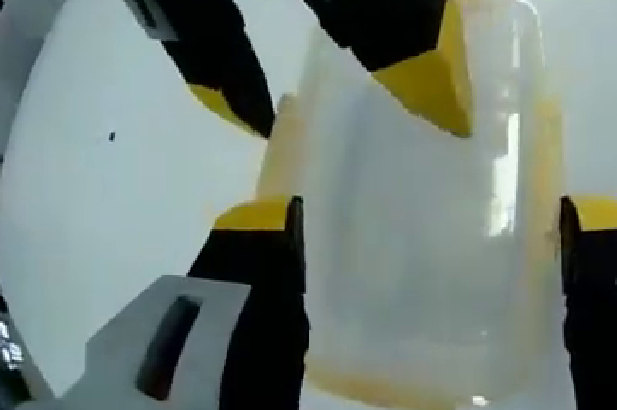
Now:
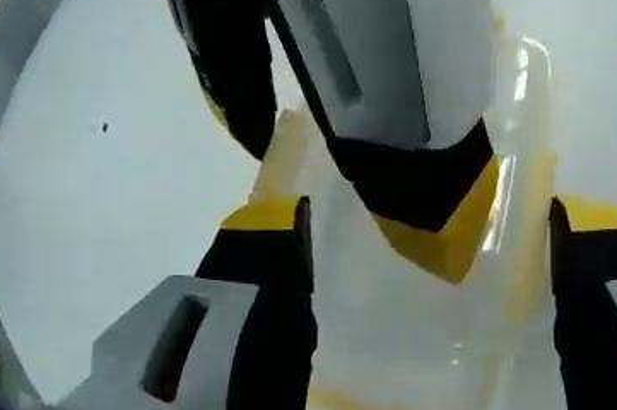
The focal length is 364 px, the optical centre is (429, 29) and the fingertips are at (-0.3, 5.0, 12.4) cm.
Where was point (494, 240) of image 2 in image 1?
[505, 221]
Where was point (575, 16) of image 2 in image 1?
out of view
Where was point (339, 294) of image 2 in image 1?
[353, 277]
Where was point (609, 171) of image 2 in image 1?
[611, 155]
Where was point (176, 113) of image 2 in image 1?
[180, 114]
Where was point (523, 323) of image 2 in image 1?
[540, 306]
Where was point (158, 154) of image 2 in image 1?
[165, 157]
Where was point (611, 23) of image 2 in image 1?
out of view
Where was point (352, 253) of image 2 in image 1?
[363, 234]
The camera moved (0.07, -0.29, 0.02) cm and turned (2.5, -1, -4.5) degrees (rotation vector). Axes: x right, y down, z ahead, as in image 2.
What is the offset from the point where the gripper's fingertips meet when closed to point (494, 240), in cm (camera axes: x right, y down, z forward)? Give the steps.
Same point in image 1: (505, 221)
Lens distortion: too large to triangulate
Estimated depth ≈ 16.7 cm
Right of the camera ≈ 3.4 cm
Down from the camera ≈ 11.2 cm
Offset = (right, down, depth) − fingertips = (3.4, 11.2, 16.7) − (-0.3, 5.0, 12.4) = (3.7, 6.2, 4.3) cm
Would the fingertips close on that exact spot? no
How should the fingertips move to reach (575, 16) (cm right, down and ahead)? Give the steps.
Same point in image 1: out of view, so can't triangulate
Estimated depth ≈ 24.4 cm
Right of the camera ≈ 10.3 cm
Down from the camera ≈ -0.9 cm
Offset = (right, down, depth) − fingertips = (10.3, -0.9, 24.4) − (-0.3, 5.0, 12.4) = (10.6, -5.9, 12.0) cm
Would the fingertips close on that exact spot? no
